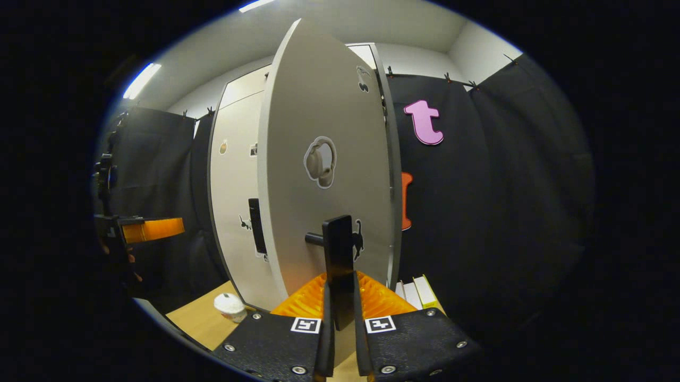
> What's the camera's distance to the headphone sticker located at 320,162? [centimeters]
16.1 cm
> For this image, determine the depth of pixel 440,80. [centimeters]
59.1 cm
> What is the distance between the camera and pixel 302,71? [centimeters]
13.6 cm
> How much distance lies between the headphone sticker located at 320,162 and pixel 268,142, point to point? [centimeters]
5.6 cm
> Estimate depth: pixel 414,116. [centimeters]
64.6 cm
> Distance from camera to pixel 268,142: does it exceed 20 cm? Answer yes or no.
no
